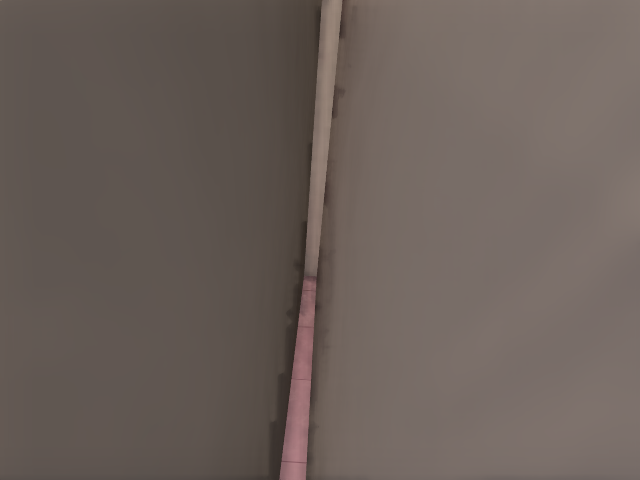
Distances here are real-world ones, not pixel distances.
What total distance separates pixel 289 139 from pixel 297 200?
0.833ft

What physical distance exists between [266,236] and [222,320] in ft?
0.41

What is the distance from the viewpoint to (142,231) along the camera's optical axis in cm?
7.4

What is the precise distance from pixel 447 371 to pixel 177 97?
109 mm

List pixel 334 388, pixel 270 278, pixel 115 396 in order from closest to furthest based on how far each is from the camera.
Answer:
pixel 115 396, pixel 334 388, pixel 270 278

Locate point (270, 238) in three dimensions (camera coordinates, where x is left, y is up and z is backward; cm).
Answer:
(5.3, 0.2, -29.1)

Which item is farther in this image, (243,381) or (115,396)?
(243,381)

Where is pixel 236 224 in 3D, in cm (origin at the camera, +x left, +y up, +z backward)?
(5.0, 0.9, -16.2)

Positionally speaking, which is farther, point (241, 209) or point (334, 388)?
point (334, 388)

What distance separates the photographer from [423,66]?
94 millimetres

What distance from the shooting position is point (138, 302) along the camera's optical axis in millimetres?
75

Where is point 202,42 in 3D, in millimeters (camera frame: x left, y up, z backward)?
(44, 73, -100)

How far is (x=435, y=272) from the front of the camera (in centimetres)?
7.2

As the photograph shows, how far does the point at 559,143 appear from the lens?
37 mm

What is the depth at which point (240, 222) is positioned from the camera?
17.0 cm

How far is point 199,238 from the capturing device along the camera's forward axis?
11.2 cm

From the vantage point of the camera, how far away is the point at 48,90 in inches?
1.82

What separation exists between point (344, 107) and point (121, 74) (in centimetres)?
45.2

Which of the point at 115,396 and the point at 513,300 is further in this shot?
the point at 115,396

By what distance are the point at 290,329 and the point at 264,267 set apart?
55.1 centimetres

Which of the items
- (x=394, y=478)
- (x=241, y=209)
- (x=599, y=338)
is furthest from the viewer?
(x=241, y=209)

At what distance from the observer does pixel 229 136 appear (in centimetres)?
13.7

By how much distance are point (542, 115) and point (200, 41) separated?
110 mm
